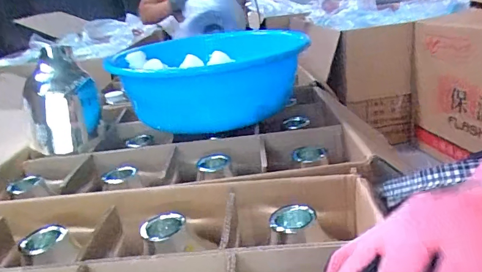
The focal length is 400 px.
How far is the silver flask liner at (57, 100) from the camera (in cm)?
75.5
